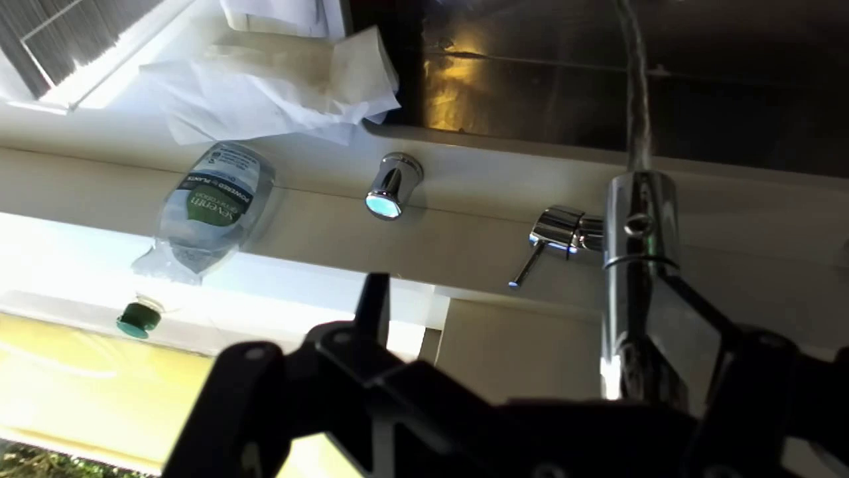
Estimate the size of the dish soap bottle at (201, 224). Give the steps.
Actual size ≈ 22.3 cm
Opposite edges: (117, 325), (260, 155)
Size in the image = √((260 - 117)² + (325 - 155)²) = 222 px
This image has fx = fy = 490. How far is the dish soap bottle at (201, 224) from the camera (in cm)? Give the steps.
Distance = focal length · actual size / size in the image = 490 · 22.3 / 222 = 49.2 cm
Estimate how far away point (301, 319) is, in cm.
64.3
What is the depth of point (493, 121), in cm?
50.9
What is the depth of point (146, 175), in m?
0.61
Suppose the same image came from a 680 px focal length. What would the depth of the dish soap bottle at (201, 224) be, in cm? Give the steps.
Distance = focal length · actual size / size in the image = 680 · 22.3 / 222 = 68.3 cm
